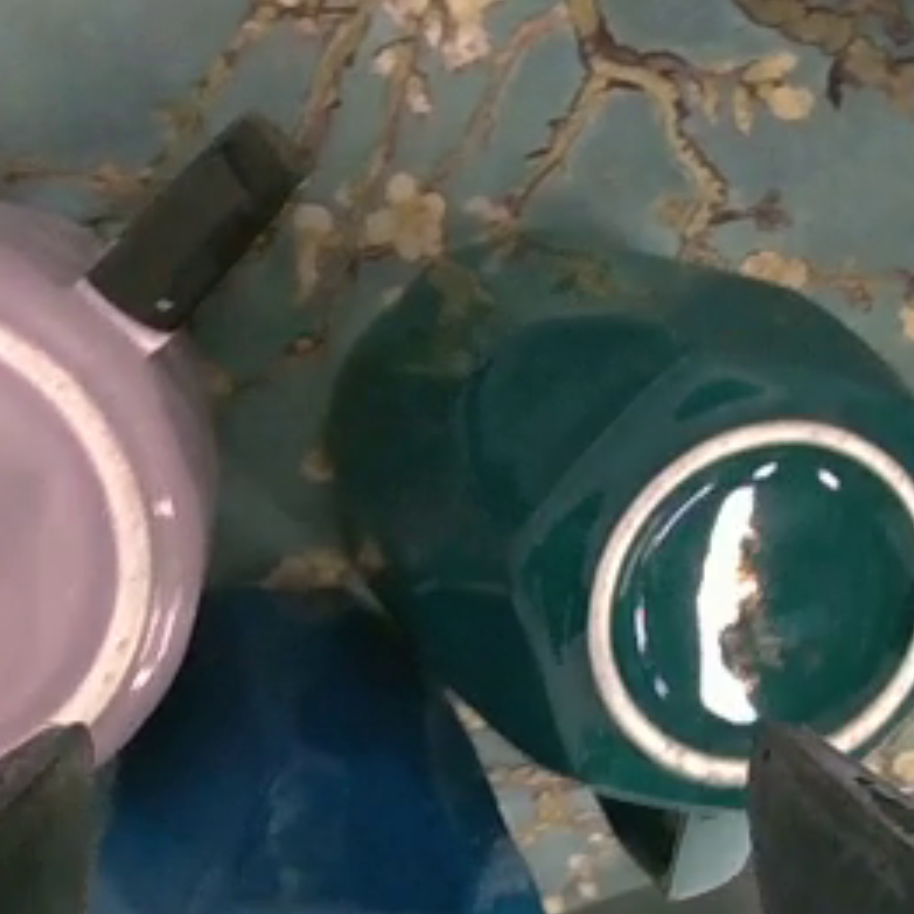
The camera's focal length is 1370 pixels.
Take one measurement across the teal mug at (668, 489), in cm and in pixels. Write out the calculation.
Real size ≈ 7.2 cm
Edge pixels: (462, 696), (836, 322)
Apparent size = √((836 − 462)² + (696 − 322)²) = 529 px
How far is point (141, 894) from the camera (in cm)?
18.6
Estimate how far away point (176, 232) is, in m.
0.19
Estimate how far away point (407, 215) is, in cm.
25.8
